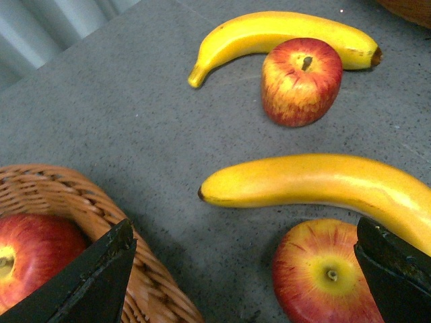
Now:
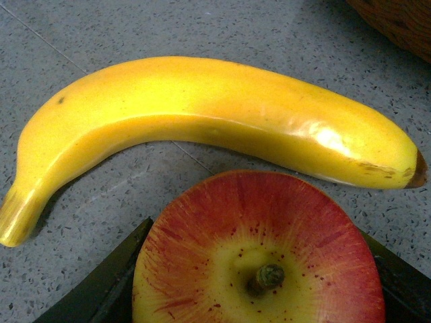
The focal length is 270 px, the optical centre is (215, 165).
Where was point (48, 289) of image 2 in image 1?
[207, 106]
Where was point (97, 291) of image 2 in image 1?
on the gripper
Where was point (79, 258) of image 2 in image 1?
[219, 96]
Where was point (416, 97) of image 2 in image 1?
[394, 36]
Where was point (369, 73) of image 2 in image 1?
[371, 25]
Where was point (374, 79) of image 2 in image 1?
[373, 28]
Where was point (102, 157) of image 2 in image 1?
[233, 56]
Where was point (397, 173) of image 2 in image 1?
[365, 53]
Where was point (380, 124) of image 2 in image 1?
[360, 34]
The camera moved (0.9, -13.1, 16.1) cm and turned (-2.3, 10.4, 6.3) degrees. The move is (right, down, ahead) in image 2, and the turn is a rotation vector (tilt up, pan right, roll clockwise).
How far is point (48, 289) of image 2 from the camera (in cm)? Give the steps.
Same point in image 1: (207, 106)
Lens distortion: small
Corrected for the turn = (207, 106) rotated by (2.3, -10.4, -6.3) degrees = (150, 97)
Disparity in y = 97 - 289 = -192 px
Pixels from centre = 97 - 165 = -68 px
Depth = (focal length × move down - pixels from centre × move ahead) / disparity = (270 × (-13.1) - (-68) × 16.1) / (-192) = (-3537 - (-1094.8)) / (-192) = -2442.2 / (-192) = 12.7 cm
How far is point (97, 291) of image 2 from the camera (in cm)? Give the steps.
Same point in image 1: it moves with the camera, so can't triangulate
Depth ≈ 6.1 cm
